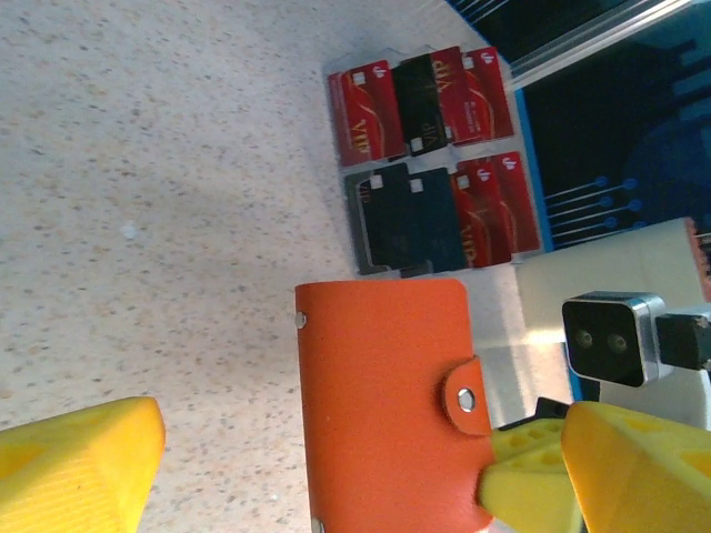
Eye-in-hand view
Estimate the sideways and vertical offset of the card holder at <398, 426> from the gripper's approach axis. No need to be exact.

Move 1 centimetre right and 6 centimetres down.

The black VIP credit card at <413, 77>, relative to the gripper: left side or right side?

From what I can see, right.

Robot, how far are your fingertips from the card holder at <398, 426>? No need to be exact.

It measures 8 centimetres.

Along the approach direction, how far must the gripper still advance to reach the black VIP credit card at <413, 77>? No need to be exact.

The black VIP credit card at <413, 77>: 34 centimetres.

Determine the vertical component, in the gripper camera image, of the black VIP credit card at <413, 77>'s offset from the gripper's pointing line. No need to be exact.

A correction of 5 centimetres up.

